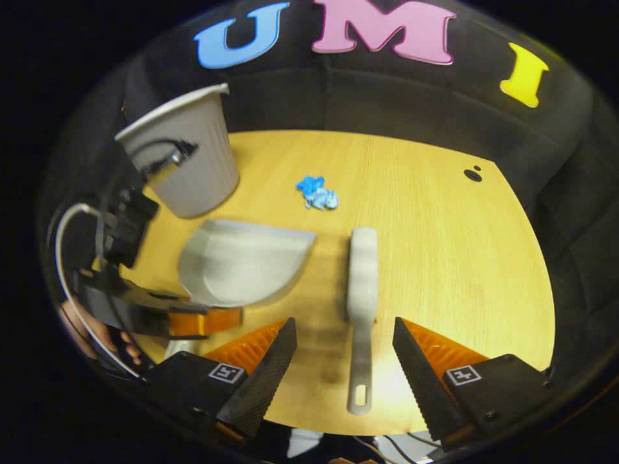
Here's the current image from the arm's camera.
Input: I need to know which of pixel (x=213, y=178) and pixel (x=198, y=138) is farther from the camera.
Output: pixel (x=213, y=178)
Input: Tell me the distance between pixel (x=213, y=178) and pixel (x=198, y=138). Answer in mm. Just the number.
Output: 96
Input: Depth-wise, which is further back, pixel (x=361, y=164) or pixel (x=385, y=327)?
Output: pixel (x=361, y=164)
Input: Please tell me the depth of pixel (x=227, y=166) as seen from the camera. Answer in mm. Just the number.
Output: 368
Input: What distance separates pixel (x=385, y=327) from pixel (x=227, y=166)? Answer in mm. Just the number.
Output: 412
